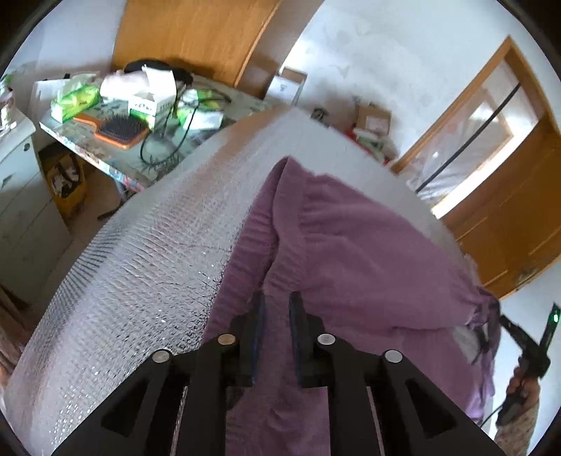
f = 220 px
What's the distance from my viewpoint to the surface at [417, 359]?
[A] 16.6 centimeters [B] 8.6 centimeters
[A]

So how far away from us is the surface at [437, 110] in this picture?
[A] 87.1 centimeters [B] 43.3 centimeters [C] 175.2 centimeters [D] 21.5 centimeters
[A]

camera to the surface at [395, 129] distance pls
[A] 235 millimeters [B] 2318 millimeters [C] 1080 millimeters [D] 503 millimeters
[C]

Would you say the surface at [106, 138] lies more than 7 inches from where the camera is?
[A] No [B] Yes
[B]

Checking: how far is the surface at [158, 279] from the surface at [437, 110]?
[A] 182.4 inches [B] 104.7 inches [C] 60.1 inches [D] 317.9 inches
[C]

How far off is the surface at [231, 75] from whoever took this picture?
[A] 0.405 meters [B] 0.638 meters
[B]

